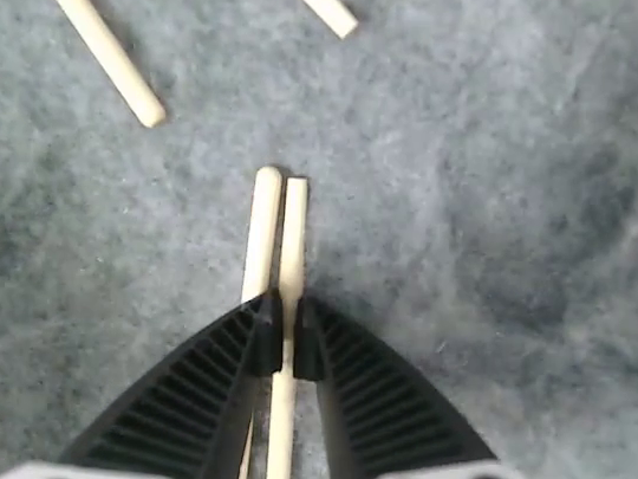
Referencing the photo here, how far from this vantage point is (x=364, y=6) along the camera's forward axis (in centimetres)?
11.2

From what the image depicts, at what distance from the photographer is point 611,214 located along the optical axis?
0.374 ft

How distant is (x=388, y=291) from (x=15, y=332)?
0.10 metres

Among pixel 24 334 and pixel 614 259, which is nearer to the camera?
pixel 614 259

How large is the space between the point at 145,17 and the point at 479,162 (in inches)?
3.17

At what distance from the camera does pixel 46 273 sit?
13.4cm

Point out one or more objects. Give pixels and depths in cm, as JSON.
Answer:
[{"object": "neighbour chopstick", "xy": [260, 237], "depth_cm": 12.3}, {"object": "pinched chopstick", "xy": [291, 237], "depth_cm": 12.3}]

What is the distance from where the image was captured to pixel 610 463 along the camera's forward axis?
4.94 inches

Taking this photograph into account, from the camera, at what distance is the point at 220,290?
5.06 inches

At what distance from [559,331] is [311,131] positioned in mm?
70

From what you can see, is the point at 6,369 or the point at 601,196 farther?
the point at 6,369

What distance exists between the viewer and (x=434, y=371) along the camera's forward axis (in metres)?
0.13

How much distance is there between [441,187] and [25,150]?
0.324ft

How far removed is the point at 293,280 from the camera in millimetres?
125

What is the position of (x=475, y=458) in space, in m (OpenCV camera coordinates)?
(0.024, 0.033, 0.084)

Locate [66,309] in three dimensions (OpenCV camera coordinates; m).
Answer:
(-0.063, 0.017, 0.135)

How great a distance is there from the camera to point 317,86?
116 mm
